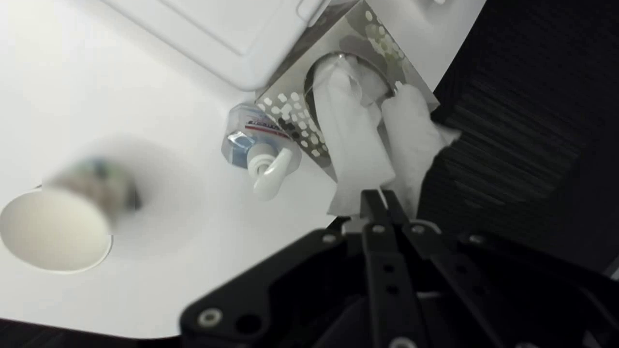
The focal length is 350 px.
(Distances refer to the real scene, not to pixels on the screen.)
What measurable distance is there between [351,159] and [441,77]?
12.33 inches

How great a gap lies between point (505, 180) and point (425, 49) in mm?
1205

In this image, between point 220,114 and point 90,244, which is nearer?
point 90,244

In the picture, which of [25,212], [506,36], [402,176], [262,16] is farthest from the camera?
[506,36]

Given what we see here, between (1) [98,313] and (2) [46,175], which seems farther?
(1) [98,313]

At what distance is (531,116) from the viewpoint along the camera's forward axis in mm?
1322

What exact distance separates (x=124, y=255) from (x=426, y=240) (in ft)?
1.439

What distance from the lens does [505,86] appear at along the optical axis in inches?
49.41

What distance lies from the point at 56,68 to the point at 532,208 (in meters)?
1.675

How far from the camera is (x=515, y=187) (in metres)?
1.443

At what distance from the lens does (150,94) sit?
37.7 cm

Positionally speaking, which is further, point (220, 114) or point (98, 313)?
point (98, 313)

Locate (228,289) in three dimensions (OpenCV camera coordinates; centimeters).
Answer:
(-2.3, 3.1, 9.6)

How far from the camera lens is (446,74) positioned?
1.208 m

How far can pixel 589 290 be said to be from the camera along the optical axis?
0.095 m

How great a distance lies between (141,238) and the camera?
0.444 m

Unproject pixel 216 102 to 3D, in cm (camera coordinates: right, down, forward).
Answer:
(-10.6, -8.1, 39.3)

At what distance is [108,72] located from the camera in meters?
0.359

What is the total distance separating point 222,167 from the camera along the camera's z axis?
427 mm

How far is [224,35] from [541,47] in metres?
1.322

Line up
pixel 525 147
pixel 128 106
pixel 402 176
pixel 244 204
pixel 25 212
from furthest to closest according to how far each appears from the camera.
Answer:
pixel 525 147, pixel 244 204, pixel 128 106, pixel 25 212, pixel 402 176

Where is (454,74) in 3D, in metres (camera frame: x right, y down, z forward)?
(0.483, -0.346, 1.210)

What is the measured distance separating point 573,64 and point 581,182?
0.527 metres
